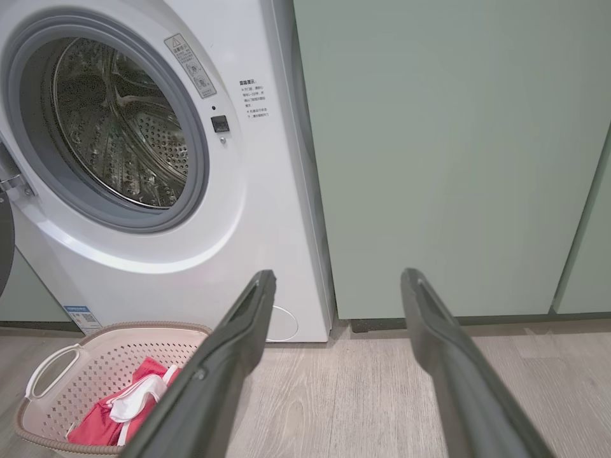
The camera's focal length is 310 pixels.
| camera range to pixel (23, 235) | 26.0 inches |
| d(pixel (389, 348), pixel (355, 20)) | 23.8 inches |
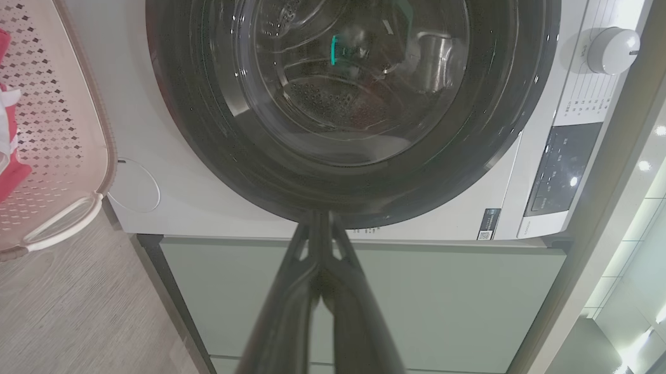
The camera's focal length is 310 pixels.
| camera range to pixel (240, 268) | 25.8 inches |
| d(pixel (458, 21), pixel (384, 43)) | 3.8 inches |
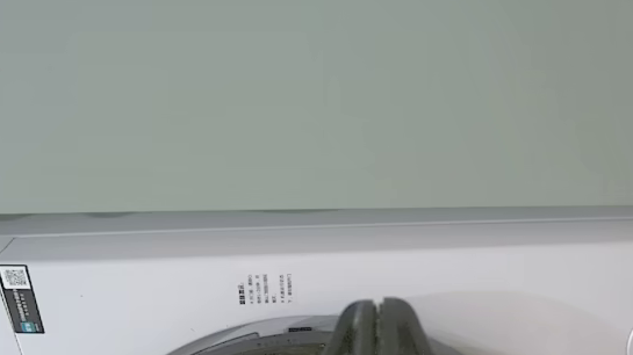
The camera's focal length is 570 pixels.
| camera range to pixel (135, 190) | 19.3 inches |
| d(pixel (483, 299), pixel (178, 258)) | 11.2 inches |
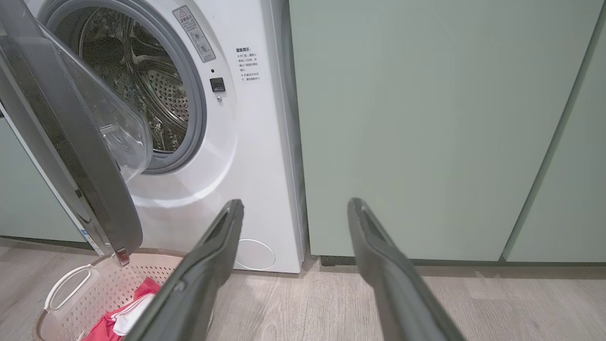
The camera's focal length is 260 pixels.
| camera range to pixel (501, 3) | 13.8 inches |
| d(pixel (329, 191), pixel (425, 195)) | 7.2 inches |
